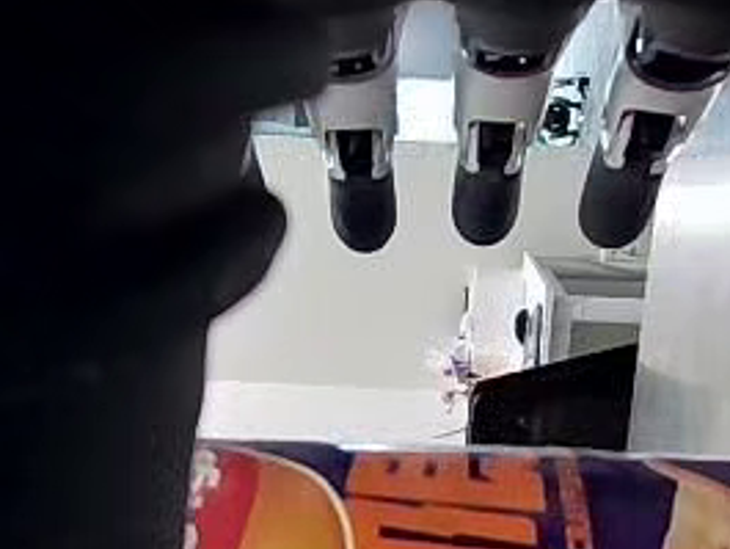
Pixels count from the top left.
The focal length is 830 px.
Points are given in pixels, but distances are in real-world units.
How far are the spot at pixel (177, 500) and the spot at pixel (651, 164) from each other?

5.5 in

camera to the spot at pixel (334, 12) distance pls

3.1 in

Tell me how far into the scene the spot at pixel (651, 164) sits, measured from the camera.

6.9 in

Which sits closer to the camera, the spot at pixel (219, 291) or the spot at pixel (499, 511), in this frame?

the spot at pixel (219, 291)

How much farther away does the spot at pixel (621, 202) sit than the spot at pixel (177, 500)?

4.9 in

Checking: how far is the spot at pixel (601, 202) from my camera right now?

7.4 in

